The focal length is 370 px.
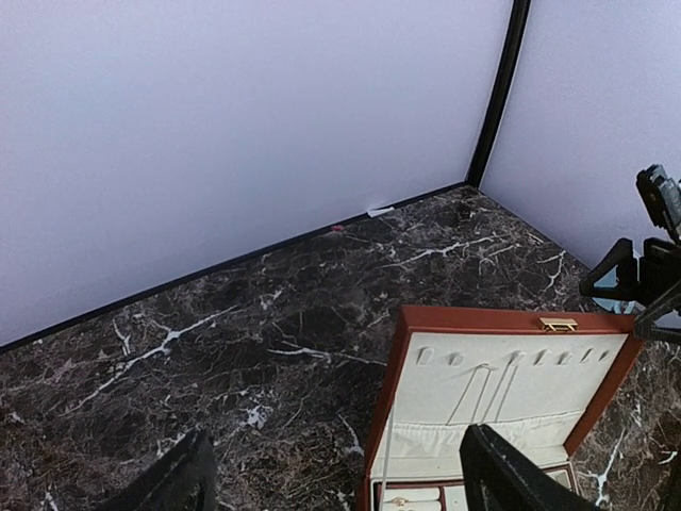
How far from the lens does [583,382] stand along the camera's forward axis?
269 millimetres

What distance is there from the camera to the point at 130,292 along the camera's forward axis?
504mm

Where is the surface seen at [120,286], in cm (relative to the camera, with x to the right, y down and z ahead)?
(-31.8, 4.5, 48.7)

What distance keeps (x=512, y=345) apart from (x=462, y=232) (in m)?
0.48

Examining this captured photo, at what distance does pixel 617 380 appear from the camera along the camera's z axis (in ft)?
0.83

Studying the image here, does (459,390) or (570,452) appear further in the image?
(570,452)

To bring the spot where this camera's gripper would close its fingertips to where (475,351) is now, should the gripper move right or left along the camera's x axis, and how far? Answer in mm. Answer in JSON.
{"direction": "right", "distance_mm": 101}

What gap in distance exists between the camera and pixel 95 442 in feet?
1.04

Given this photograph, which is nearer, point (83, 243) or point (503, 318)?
point (503, 318)

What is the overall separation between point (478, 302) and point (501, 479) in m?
0.53

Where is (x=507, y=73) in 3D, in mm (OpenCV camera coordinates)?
(414, -431, 719)

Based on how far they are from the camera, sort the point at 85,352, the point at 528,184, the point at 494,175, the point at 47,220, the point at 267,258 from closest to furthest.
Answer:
the point at 47,220 → the point at 85,352 → the point at 267,258 → the point at 528,184 → the point at 494,175

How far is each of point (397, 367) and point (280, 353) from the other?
0.25m

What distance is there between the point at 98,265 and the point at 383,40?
554 mm

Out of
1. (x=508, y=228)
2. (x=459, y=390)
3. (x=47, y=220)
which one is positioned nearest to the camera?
(x=459, y=390)

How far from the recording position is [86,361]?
1.295ft

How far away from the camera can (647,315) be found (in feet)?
0.67

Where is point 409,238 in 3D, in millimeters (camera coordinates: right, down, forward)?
(143, -33, 661)

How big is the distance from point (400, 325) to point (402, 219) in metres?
0.50

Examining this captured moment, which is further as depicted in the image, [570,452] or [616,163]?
[616,163]

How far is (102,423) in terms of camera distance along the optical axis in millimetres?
338

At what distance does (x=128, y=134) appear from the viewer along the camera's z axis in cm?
38.1

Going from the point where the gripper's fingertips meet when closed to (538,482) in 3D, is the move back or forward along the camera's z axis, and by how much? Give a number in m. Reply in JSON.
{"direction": "back", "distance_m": 0.035}

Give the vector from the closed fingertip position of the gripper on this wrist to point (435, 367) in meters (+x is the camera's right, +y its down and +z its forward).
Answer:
(0.072, 0.025, 0.153)

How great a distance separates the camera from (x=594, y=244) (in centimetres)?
69.1

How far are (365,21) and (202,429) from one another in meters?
0.59

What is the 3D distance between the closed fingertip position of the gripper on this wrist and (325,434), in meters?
0.31
